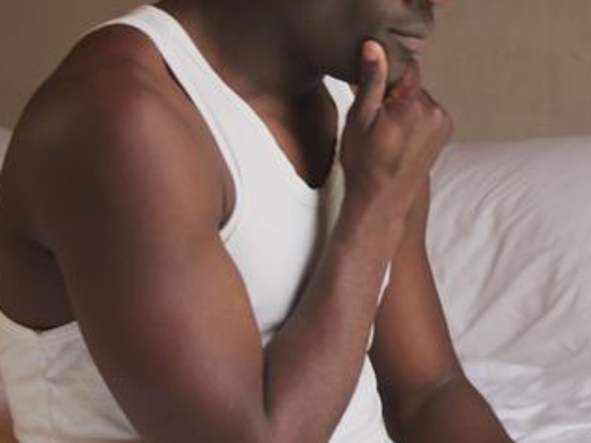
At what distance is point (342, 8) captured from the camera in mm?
1198

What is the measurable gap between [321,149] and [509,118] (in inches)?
53.6

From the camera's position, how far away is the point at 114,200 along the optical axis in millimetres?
1074

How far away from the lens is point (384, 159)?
1176 millimetres

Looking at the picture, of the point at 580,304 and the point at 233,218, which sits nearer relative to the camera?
the point at 233,218

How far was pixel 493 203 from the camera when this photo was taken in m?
2.28

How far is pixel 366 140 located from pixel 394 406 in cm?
34

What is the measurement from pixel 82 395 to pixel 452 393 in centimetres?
37

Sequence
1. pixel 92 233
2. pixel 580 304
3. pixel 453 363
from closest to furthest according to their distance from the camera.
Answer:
pixel 92 233 → pixel 453 363 → pixel 580 304

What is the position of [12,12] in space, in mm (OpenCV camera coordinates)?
(-507, -380, 3091)

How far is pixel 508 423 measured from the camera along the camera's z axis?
72.1 inches

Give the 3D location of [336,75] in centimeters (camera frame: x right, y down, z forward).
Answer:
(3, -11, 124)

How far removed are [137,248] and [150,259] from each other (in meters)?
0.01

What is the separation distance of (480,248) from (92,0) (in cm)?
105

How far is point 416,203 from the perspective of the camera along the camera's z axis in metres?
1.38

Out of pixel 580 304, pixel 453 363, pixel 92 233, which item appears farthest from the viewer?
pixel 580 304

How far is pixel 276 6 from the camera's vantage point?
1221 millimetres

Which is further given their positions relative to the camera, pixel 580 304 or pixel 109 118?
pixel 580 304

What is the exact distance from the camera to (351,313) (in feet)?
3.70

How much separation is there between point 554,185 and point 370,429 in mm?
1028

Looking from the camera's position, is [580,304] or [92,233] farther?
[580,304]

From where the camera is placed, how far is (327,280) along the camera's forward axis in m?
1.14

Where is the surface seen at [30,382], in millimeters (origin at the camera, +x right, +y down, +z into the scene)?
(-184, 114, 1203)
